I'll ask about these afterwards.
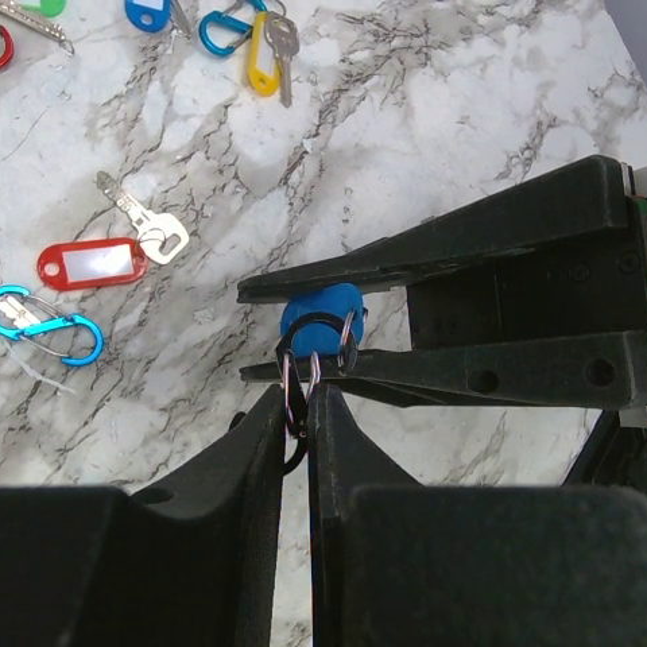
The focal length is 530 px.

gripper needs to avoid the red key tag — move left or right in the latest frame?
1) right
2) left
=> 1) right
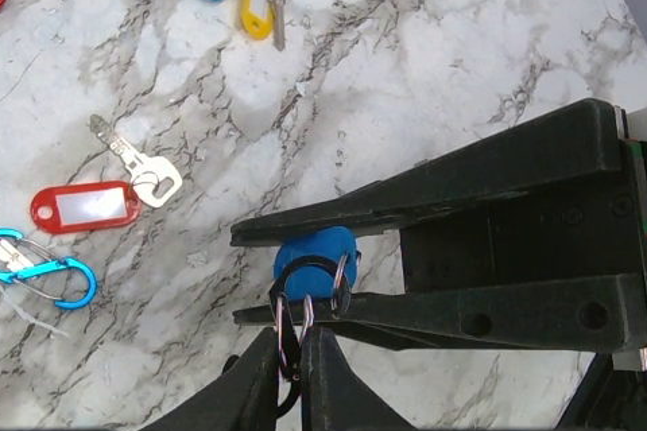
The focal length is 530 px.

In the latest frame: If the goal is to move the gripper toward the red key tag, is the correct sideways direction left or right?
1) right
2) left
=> 2) left
